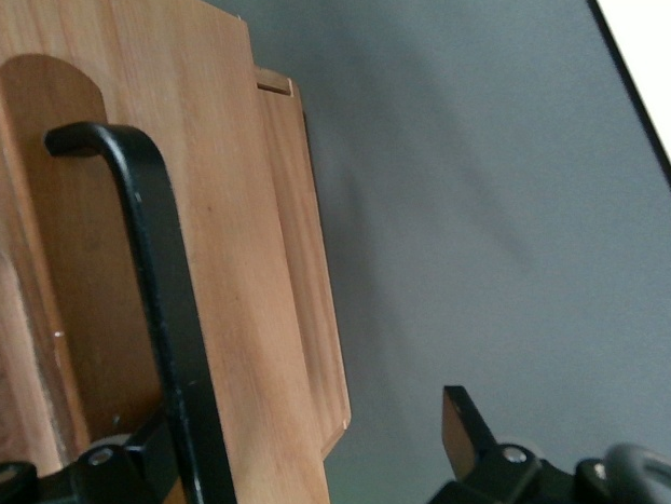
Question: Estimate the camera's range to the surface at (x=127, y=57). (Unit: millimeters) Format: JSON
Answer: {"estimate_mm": 149}

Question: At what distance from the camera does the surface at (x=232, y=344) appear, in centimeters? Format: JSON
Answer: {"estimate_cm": 17.8}

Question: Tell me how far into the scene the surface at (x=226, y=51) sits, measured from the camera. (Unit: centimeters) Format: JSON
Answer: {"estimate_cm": 19.7}

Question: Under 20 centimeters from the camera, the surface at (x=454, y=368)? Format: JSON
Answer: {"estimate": false}

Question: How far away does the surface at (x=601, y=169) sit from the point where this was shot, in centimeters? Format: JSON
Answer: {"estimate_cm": 29.0}

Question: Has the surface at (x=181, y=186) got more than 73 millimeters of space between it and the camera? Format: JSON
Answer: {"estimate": true}

